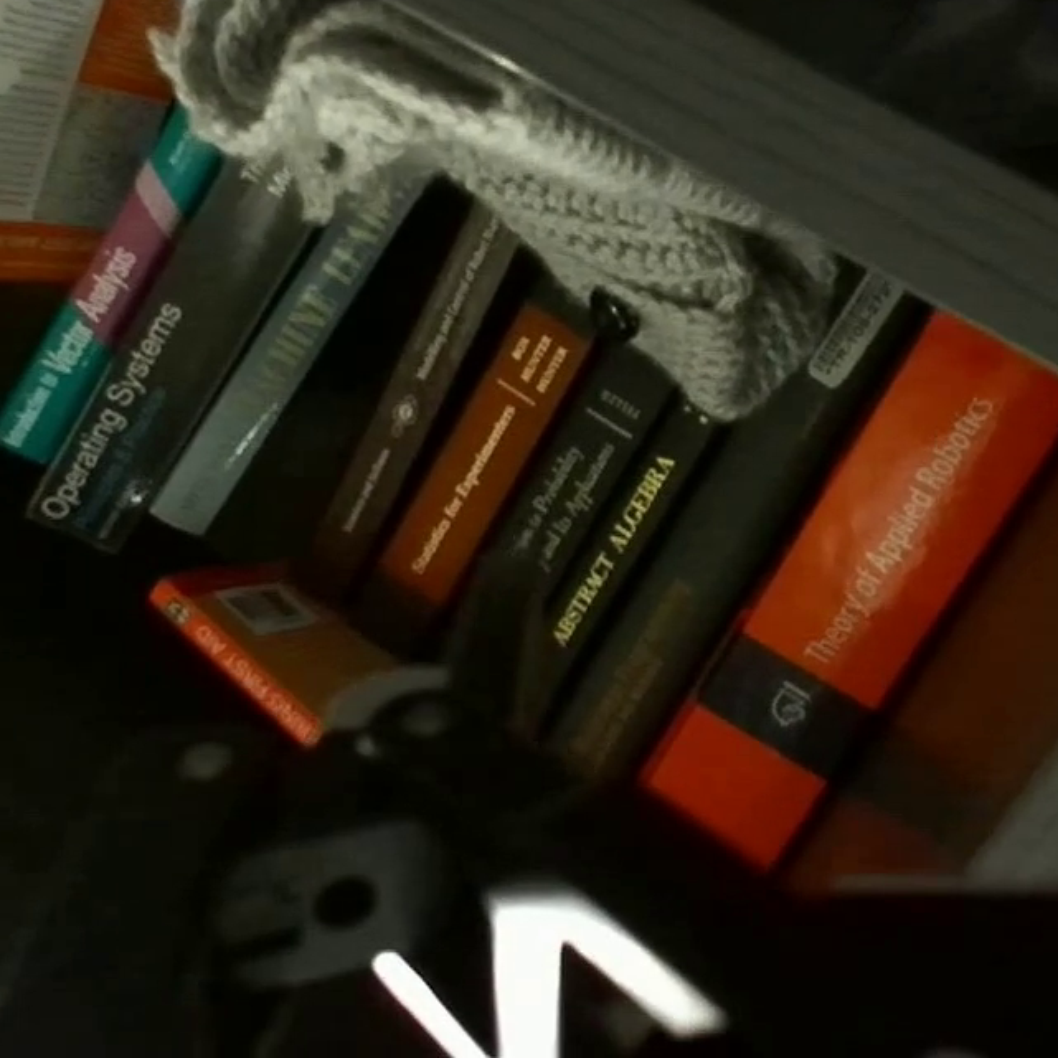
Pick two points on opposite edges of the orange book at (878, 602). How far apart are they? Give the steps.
Real size ≈ 4.8 cm
Edge pixels: (790, 546), (926, 633)
Size in the image = √((926 − 790)² + (633 − 546)²) = 161 px
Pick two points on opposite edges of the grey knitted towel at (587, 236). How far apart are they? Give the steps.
Real size ≈ 19.0 cm
Edge pixels: (181, 20), (808, 353)
Size in the image = √((808 − 181)² + (353 − 20)²) = 710 px
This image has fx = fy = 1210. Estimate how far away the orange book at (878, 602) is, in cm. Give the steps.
Depth = focal length × real size / size in the image = 1210 × 4.8 / 161 = 36.1 cm
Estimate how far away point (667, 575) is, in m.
0.406
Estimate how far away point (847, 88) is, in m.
0.200
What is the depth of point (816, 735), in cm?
37.9
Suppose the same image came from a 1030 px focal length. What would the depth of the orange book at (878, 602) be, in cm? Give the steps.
Depth = focal length × real size / size in the image = 1030 × 4.8 / 161 = 30.7 cm
